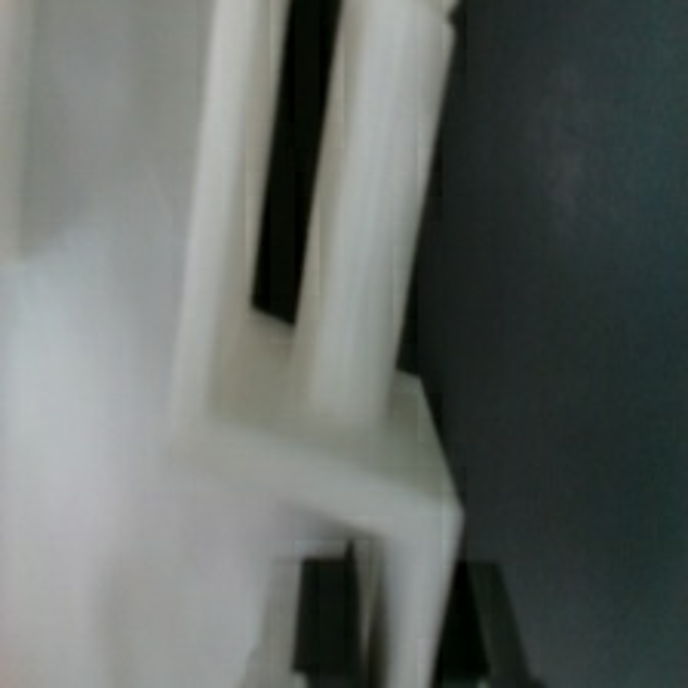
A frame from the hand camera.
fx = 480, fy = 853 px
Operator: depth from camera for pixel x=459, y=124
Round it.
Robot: 3 inches
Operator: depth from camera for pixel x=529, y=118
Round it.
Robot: 3 inches
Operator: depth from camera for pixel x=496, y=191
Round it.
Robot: 3 inches
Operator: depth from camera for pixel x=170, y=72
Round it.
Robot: 3 inches
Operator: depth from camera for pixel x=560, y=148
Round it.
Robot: 3 inches
